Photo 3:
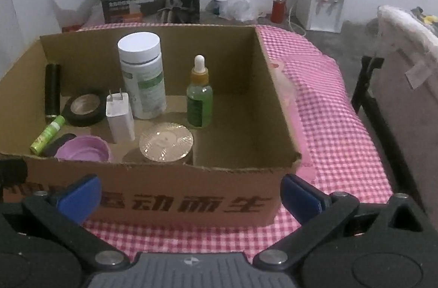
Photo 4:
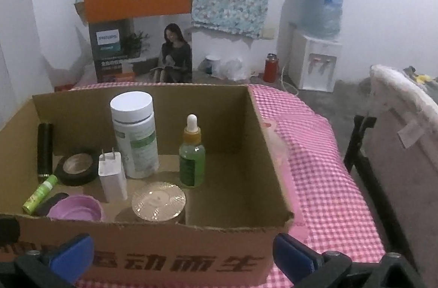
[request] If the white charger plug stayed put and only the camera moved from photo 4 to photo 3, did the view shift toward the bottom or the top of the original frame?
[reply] The bottom.
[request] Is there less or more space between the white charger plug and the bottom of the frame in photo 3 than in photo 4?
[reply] More.
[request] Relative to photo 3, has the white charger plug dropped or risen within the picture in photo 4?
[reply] Dropped.
